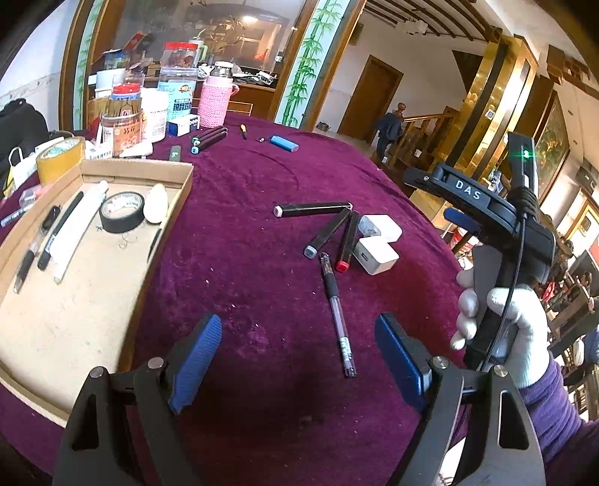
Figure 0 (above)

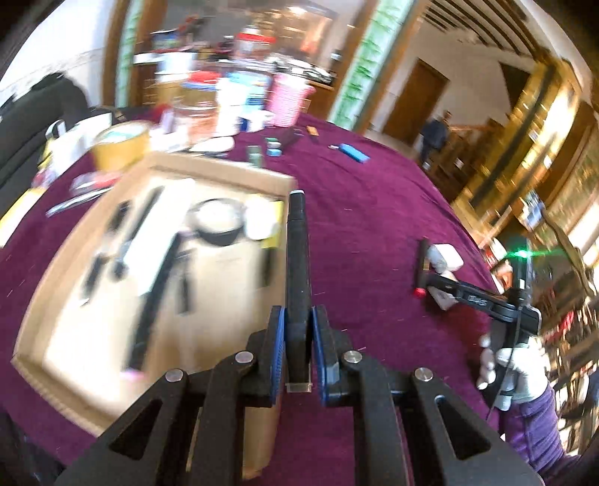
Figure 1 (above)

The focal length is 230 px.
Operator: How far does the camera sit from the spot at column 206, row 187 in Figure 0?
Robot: 12.1 inches
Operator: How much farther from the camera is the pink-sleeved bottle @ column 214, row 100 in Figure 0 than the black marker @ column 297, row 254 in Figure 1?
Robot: 12.4 inches
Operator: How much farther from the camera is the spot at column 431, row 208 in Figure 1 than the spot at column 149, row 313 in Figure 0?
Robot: 13.7 inches
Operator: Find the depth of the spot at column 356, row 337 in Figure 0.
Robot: 8.1 inches
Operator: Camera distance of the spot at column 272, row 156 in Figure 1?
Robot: 15.7 inches
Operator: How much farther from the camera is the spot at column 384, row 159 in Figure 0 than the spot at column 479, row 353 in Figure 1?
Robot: 115.5 inches
